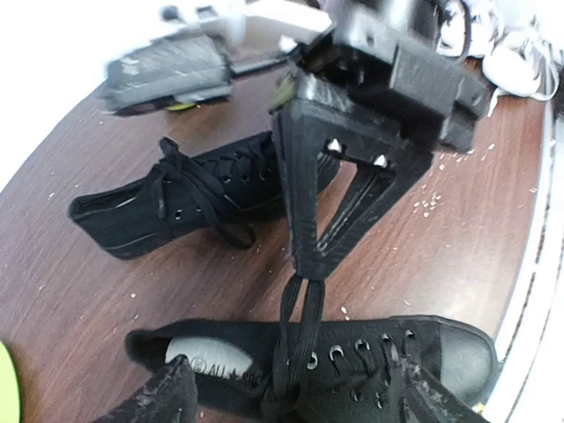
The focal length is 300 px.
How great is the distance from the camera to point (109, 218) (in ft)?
0.730

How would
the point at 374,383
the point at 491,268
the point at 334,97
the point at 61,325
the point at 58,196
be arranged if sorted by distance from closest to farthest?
the point at 334,97
the point at 374,383
the point at 491,268
the point at 61,325
the point at 58,196

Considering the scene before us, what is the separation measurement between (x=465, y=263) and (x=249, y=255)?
190 millimetres

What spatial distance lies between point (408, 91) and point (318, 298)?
0.337ft

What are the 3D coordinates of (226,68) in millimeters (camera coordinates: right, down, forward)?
(-23, -56, 97)

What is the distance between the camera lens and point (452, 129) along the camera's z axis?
0.301 ft

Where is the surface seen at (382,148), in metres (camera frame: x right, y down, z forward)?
(0.037, -0.028, 0.111)

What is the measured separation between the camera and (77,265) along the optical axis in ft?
0.895

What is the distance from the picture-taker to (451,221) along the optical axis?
24.6 cm

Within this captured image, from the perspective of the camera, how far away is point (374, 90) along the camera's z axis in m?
0.088

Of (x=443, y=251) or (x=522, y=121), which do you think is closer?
(x=443, y=251)

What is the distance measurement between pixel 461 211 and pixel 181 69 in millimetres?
259

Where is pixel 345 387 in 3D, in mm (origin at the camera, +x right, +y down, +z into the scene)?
(33, 100, 158)

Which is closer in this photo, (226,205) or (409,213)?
(226,205)

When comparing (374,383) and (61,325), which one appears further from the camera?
(61,325)

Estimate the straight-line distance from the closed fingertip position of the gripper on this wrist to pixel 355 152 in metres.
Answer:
0.085

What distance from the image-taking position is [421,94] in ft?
0.271

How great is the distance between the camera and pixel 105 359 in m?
0.222

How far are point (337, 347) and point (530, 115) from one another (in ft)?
1.296

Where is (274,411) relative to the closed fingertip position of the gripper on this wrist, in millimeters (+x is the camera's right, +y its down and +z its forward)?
(-10, 54, 50)

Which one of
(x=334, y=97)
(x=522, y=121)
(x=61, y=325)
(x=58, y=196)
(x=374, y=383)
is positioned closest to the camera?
(x=334, y=97)

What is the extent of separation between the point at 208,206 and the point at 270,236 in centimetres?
6.4

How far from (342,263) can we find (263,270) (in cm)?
6.6

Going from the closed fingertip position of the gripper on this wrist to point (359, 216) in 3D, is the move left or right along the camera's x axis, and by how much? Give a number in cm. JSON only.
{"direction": "right", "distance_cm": 3.0}

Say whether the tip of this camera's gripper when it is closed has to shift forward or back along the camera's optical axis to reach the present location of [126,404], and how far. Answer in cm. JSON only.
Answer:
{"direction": "back", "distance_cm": 3.3}

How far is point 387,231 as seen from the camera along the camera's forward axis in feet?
0.821

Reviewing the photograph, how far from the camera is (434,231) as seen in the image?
24.4cm
